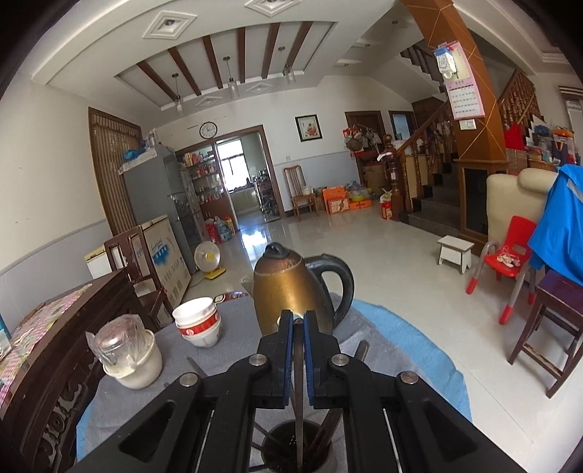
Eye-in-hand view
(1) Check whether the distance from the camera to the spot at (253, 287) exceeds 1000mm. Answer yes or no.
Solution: No.
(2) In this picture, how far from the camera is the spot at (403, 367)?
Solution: 33.4cm from the camera.
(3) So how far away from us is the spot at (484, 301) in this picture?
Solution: It's roughly 108.7cm from the lens.
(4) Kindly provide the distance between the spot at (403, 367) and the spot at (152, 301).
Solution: My estimate is 146.3cm.
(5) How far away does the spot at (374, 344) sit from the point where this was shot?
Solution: 41.8cm or so.
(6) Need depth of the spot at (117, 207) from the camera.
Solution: Roughly 205.7cm.
